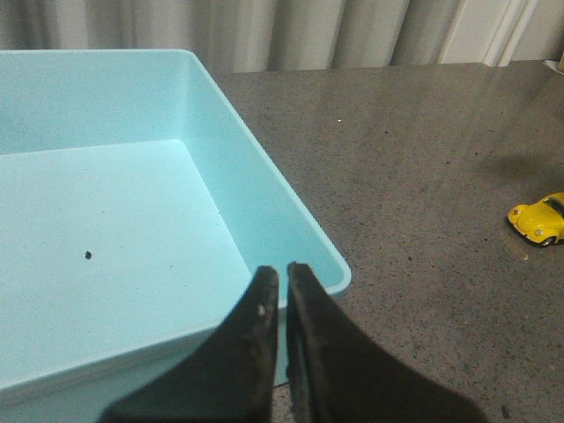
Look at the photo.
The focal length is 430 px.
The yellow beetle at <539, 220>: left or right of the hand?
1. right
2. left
1
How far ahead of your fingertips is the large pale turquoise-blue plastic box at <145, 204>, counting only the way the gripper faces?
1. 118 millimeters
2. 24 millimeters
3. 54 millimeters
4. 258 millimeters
4
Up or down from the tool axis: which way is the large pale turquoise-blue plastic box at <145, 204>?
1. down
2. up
1
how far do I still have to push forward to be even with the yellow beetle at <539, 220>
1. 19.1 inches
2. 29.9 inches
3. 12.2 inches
3
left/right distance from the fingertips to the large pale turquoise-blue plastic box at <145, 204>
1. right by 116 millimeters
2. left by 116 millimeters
2
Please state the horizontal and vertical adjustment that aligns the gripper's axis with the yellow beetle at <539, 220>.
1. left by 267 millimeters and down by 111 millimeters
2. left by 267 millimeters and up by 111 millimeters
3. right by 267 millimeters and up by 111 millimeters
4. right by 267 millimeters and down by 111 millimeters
4
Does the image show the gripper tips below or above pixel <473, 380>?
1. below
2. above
2
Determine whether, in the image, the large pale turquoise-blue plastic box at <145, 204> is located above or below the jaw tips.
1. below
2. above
2
